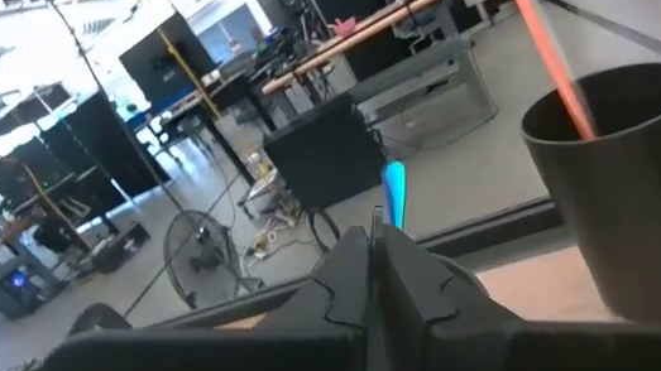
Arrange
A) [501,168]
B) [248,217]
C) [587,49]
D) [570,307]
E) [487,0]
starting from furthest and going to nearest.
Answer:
[487,0] > [248,217] > [587,49] > [501,168] > [570,307]

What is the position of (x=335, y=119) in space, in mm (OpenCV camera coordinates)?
(29, -390, 2399)

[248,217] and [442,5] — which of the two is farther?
[248,217]

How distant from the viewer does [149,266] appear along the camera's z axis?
3.537m

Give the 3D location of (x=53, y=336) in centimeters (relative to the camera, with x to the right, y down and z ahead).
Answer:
(-222.1, 121.0, 331.2)

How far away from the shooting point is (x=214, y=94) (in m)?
2.746

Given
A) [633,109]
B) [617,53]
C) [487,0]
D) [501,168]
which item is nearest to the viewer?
[633,109]

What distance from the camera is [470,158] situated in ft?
7.318

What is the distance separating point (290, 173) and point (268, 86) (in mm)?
604

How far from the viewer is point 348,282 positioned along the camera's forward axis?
7.3 cm

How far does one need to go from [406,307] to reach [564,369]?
0.039m

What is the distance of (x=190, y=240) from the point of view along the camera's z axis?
2.080 m

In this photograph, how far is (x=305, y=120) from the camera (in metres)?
2.491

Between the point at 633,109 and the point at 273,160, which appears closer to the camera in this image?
the point at 633,109

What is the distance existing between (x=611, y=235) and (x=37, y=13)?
214.06 inches

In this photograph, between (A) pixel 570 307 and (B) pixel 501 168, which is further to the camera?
(B) pixel 501 168

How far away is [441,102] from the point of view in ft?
10.160

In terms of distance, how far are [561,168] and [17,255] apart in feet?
17.493

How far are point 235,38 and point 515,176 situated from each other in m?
3.228

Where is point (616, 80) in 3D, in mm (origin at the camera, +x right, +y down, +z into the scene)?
(157, -58, 222)

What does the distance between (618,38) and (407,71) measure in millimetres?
1312

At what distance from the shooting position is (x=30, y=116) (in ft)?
14.197

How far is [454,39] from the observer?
2.487 m
